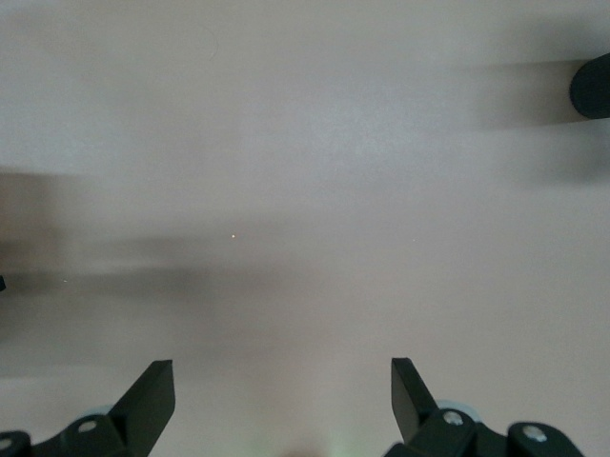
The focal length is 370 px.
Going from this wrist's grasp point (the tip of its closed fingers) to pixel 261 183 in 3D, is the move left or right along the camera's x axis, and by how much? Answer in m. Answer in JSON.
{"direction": "left", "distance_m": 0.066}

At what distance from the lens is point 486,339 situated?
665 millimetres

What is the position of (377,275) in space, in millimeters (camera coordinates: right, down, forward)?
(124, 80, 648)

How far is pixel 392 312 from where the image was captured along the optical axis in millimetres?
659

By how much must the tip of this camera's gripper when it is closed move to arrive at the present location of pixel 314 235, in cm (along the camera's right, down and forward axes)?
(2.2, -5.0, 47.4)

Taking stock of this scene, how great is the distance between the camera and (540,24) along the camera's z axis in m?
0.58

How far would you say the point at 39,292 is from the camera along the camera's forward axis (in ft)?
2.17

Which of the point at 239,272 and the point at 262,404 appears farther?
the point at 262,404

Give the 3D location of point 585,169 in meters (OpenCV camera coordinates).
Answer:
(0.467, -0.101, 0.613)

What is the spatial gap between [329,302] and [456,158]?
1.075ft

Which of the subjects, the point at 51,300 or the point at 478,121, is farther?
the point at 51,300

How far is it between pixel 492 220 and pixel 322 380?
417 millimetres

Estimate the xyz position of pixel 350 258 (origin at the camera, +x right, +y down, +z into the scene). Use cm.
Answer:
(7.5, 5.0, 64.3)

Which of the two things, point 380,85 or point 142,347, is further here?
point 142,347

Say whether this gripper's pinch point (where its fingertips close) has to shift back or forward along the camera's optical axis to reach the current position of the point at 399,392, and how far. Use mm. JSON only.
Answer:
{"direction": "back", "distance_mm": 29}

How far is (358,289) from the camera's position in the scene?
0.65m

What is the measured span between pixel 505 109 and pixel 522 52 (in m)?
0.09

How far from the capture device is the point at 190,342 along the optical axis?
67.3 centimetres

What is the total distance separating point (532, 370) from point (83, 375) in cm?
83.6

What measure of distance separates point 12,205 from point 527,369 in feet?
3.17

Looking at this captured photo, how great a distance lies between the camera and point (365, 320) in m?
0.66

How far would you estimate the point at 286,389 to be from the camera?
0.69 metres

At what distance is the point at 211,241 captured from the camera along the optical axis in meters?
0.64

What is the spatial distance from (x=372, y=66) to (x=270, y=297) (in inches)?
16.76

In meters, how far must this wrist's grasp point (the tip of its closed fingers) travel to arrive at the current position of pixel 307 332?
0.52
